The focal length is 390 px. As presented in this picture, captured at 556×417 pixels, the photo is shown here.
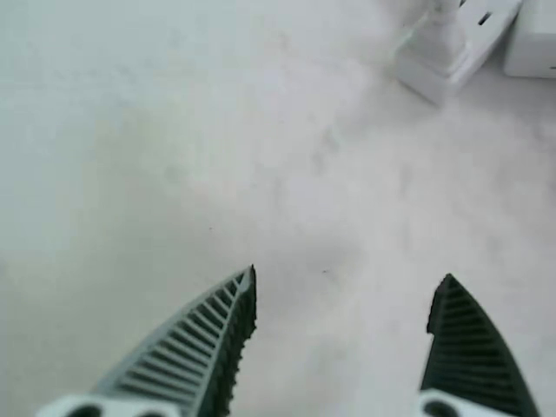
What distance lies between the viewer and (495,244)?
6.15 inches

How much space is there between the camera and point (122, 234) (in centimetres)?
19.7

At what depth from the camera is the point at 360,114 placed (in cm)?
18.1

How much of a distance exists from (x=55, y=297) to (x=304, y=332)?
0.13 meters

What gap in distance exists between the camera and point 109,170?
8.15 inches

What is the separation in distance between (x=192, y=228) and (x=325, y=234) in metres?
0.06

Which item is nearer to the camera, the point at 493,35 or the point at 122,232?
the point at 493,35

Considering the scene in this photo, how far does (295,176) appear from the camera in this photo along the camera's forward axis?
0.18m

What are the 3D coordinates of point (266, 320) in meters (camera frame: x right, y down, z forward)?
(-0.005, 0.049, 0.171)

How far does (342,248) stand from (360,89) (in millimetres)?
75

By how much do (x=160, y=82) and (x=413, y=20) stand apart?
0.13 meters

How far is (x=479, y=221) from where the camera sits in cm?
15.9

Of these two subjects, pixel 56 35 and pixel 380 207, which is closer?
pixel 380 207

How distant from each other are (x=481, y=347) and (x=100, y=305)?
0.553 ft

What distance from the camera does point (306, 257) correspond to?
6.81 inches

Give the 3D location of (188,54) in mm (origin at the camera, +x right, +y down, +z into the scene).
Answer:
(-48, -83, 211)

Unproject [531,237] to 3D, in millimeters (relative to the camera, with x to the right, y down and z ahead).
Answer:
(99, 11, 154)

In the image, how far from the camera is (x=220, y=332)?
0.308 feet

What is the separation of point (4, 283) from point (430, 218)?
0.21m

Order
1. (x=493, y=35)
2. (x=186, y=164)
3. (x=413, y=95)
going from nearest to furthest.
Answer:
(x=493, y=35)
(x=413, y=95)
(x=186, y=164)

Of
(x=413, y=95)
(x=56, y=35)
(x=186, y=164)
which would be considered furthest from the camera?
(x=56, y=35)

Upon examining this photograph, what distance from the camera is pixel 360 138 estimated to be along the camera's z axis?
0.18m

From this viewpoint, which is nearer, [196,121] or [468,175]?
[468,175]
